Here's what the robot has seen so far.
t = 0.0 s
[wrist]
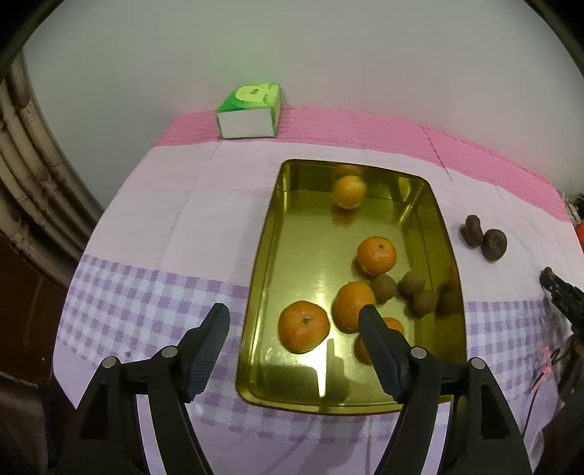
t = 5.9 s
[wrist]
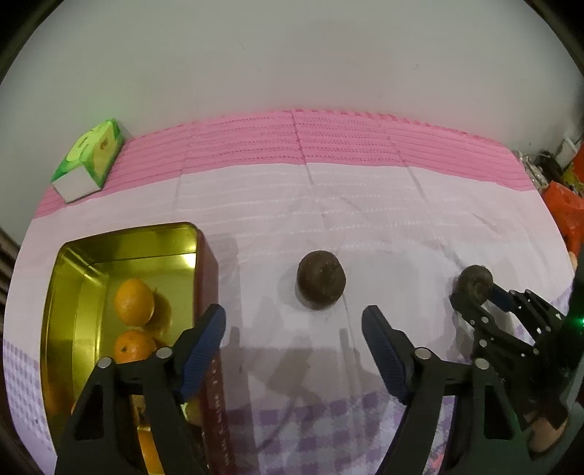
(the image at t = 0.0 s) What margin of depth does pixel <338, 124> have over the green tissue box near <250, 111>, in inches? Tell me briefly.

I'd say 2.8 in.

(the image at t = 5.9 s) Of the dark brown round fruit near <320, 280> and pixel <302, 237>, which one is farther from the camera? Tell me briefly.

Pixel <302, 237> is the more distant one.

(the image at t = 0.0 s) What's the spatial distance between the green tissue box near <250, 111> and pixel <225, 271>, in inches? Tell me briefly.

Approximately 9.9 in.

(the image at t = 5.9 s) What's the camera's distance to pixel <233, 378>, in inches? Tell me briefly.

I'd estimate 5.6 in.

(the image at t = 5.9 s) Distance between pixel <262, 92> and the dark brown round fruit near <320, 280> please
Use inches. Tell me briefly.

12.1 in

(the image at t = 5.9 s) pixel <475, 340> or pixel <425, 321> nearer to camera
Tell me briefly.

Pixel <475, 340>, by the look of it.

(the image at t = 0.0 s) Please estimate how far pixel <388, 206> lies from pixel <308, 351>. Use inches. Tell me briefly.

Estimated: 7.7 in.

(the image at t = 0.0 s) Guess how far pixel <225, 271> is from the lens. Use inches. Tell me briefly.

Roughly 8.5 in.

